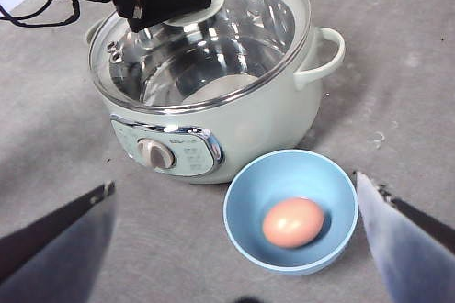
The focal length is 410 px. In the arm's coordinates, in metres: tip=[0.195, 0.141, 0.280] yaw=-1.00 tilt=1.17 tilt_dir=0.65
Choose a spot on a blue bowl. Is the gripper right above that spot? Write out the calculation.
Blue bowl: pixel (244, 215)
Going straight down, the gripper lands: below the image
Offset right in the image ≈ -0.036 m
Offset up in the image ≈ 0.137 m
Image right, in the arm's axes = (cos(yaw), sin(yaw)) = (cos(-1.00), sin(-1.00)) = (0.540, -0.841)
Image up, in the arm's axes = (-sin(yaw), cos(yaw)) = (0.841, 0.540)
Move = offset right × image right + offset up × image up = -0.036 × (0.540, -0.841) + 0.137 × (0.841, 0.540) = (0.096, 0.104) m
New position = tip + move = (0.195, 0.141) + (0.096, 0.104) = (0.291, 0.245) m
Length of the move = √(0.096² + 0.104²) = 0.142 m
Lined up (within 0.02 m)? 0.142 ≥ 0.02, so no
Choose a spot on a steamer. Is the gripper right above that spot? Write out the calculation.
Steamer: pixel (244, 115)
Going straight down, the gripper lands: below the image
Offset right in the image ≈ -0.023 m
Offset up in the image ≈ 0.187 m
Image right, in the arm's axes = (cos(yaw), sin(yaw)) = (cos(-1.00), sin(-1.00)) = (0.540, -0.841)
Image up, in the arm's axes = (-sin(yaw), cos(yaw)) = (0.841, 0.540)
Move = offset right × image right + offset up × image up = -0.023 × (0.540, -0.841) + 0.187 × (0.841, 0.540) = (0.145, 0.120) m
New position = tip + move = (0.195, 0.141) + (0.145, 0.120) = (0.340, 0.261) m
Length of the move = √(0.145² + 0.120²) = 0.188 m
Lined up (within 0.02 m)? 0.188 ≥ 0.02, so no
